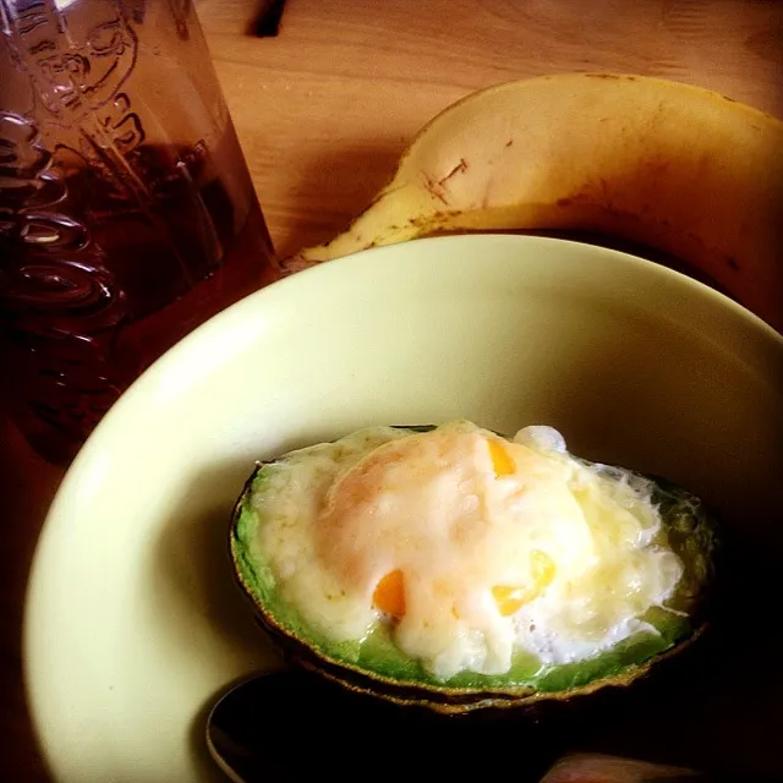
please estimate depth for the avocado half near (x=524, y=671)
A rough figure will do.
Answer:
Roughly 28 centimetres
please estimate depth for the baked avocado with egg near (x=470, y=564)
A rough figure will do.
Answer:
Roughly 28 centimetres
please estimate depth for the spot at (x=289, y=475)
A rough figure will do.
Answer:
Roughly 31 centimetres
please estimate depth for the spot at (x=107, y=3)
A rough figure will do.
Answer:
Roughly 35 centimetres
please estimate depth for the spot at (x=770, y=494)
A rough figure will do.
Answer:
Roughly 30 centimetres
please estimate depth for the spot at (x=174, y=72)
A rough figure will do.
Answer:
Roughly 37 centimetres
